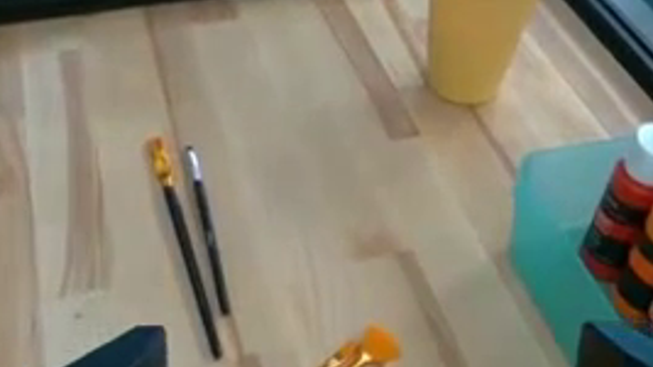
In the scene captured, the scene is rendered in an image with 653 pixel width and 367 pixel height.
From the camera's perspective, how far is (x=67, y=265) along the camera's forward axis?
1.528ft

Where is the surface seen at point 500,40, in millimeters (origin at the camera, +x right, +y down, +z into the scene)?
(117, -96, 546)

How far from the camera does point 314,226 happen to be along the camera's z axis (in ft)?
1.63

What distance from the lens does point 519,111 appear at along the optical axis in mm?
588

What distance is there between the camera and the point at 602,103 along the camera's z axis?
1.960 ft

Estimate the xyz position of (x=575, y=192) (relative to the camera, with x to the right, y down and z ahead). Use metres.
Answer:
(0.146, 0.005, 0.468)

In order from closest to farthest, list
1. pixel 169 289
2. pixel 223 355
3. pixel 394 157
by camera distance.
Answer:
pixel 223 355
pixel 169 289
pixel 394 157

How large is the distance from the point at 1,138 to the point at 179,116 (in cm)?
12.1

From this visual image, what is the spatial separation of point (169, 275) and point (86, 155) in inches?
4.72

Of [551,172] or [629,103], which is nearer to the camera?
[551,172]

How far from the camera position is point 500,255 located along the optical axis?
1.605 ft

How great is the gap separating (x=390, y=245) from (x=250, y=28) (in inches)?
9.66

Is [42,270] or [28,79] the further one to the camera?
[28,79]

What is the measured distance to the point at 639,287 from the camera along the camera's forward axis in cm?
43.2

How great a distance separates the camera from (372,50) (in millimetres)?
631

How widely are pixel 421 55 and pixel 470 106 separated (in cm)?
6.8

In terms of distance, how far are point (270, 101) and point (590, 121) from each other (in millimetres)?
233

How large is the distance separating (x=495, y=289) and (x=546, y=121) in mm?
165

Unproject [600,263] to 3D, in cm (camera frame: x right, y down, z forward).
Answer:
(15.7, 4.6, 45.7)

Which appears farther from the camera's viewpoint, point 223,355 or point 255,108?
point 255,108

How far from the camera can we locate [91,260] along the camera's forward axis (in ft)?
1.54

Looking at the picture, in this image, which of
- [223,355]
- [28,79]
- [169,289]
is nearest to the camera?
[223,355]

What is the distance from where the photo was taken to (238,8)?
663mm
